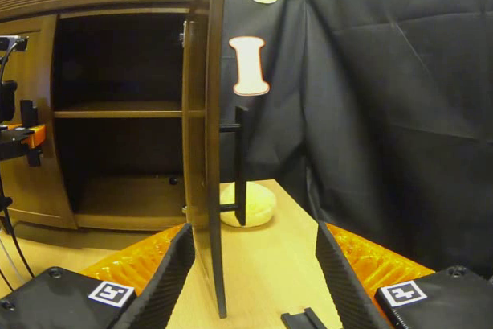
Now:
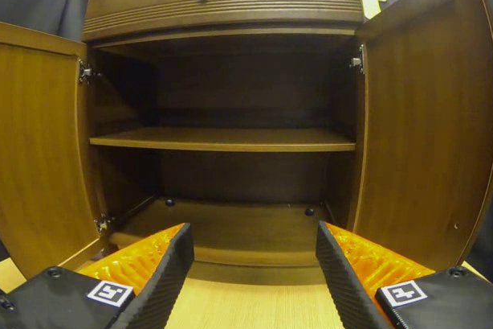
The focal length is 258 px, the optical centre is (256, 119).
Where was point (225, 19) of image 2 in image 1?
[80, 3]
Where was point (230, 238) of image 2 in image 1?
[96, 204]
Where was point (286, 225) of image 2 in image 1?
[148, 193]
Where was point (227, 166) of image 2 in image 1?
[98, 139]
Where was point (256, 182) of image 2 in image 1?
[124, 154]
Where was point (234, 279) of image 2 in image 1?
[104, 243]
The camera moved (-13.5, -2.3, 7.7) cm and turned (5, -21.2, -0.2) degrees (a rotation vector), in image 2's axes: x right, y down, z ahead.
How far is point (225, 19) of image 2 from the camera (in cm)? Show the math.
Same point in image 1: (80, 3)
Lens distortion: too large to triangulate
Estimated depth ~ 41.5 cm
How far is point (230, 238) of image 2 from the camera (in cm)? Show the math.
Same point in image 1: (96, 204)
Lens distortion: too large to triangulate
Estimated depth ~ 56.9 cm
